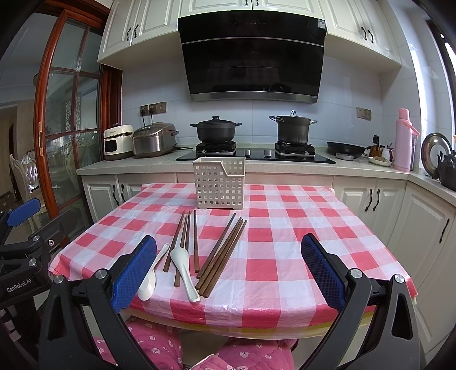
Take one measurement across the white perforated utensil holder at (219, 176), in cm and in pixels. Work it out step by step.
Physical size ≈ 14.1 cm
Edge pixels: (195, 183), (244, 183)
Size in pixels = 244 − 195 = 49 px
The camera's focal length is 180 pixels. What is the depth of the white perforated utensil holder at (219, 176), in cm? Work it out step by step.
Depth = focal length × physical size / size in pixels = 180 × 14.1 / 49 = 51.8 cm
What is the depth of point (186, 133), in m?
1.306
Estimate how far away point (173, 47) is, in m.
0.928
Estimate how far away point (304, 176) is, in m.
0.723
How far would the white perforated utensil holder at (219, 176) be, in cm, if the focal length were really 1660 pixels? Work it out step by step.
Depth = focal length × physical size / size in pixels = 1660 × 14.1 / 49 = 477.7 cm
